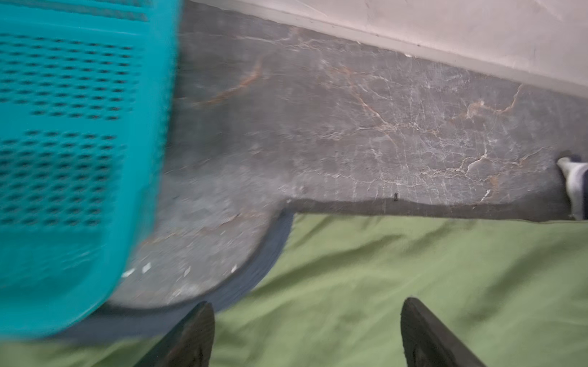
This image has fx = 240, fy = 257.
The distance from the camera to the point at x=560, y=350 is 9in.
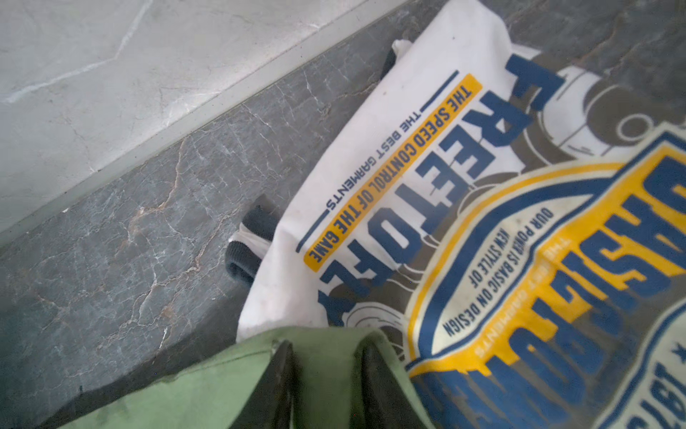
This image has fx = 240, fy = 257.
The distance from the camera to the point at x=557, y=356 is 4in.
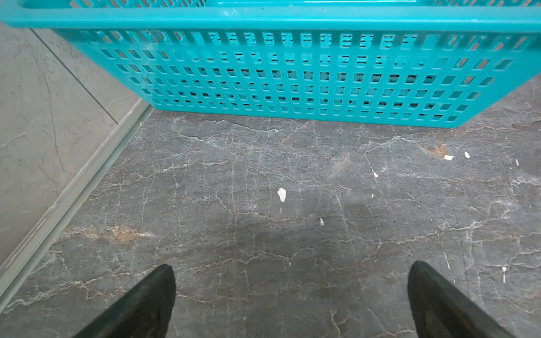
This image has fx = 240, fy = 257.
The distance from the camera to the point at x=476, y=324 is 2in.
